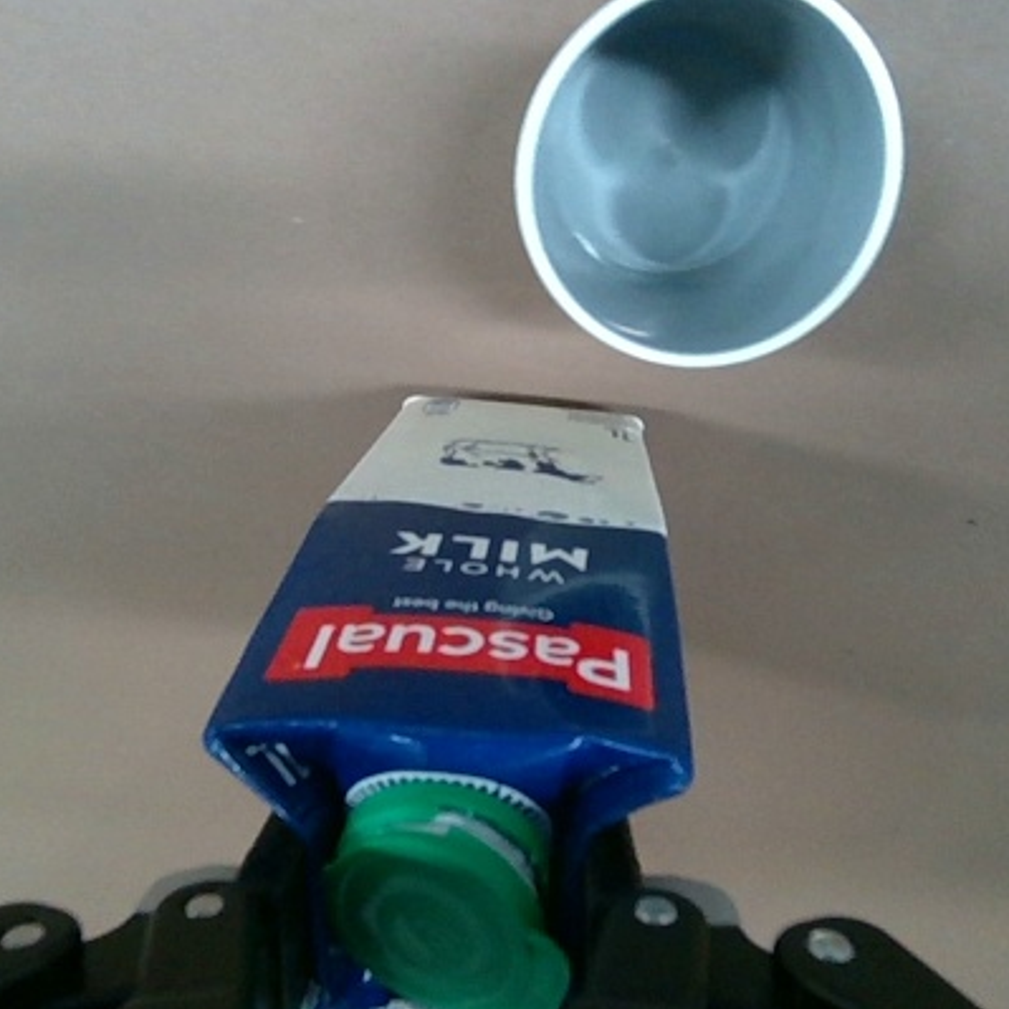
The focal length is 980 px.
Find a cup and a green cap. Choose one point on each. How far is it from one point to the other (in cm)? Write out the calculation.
Cup: at (706, 165), depth ≈ 29.5 cm
Green cap: at (438, 868), depth ≈ 12.2 cm
Difference in the image plane ≈ 16.1 cm
Depth difference = 29.5 - 12.2 = 17.3 cm
Total distance = √(difference in the image plane² + depth difference²) = √(16.1² + 17.3²) = 23.6 cm
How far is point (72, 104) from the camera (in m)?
0.30
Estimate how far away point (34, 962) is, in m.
0.10
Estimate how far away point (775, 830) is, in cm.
38.7
